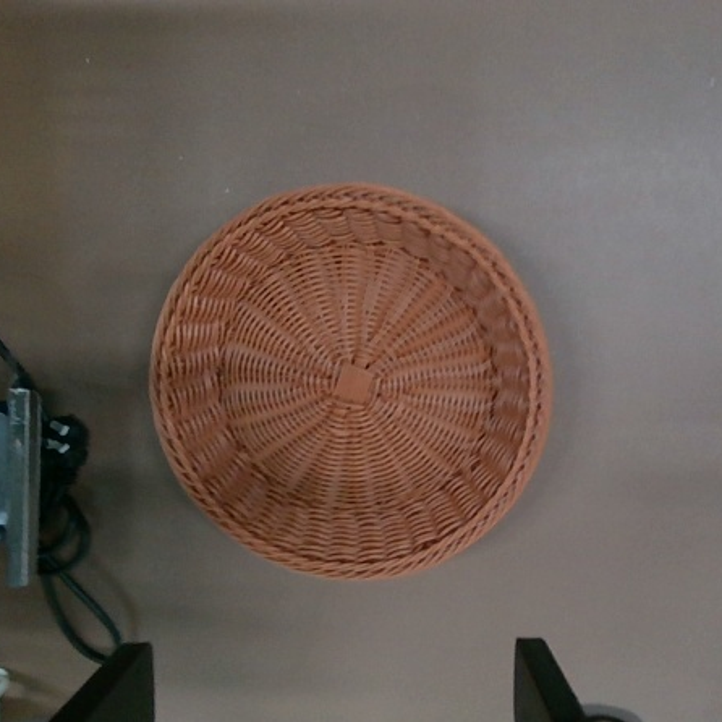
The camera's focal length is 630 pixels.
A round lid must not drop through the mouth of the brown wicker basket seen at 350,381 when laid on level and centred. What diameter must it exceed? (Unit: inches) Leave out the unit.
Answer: 10.7
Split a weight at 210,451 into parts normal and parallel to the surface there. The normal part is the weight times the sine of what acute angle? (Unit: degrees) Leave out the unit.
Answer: 29
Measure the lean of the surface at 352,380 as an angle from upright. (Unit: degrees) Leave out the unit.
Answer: 86
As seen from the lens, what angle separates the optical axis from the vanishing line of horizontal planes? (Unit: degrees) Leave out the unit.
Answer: 79
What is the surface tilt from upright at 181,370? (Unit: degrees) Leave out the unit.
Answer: 30
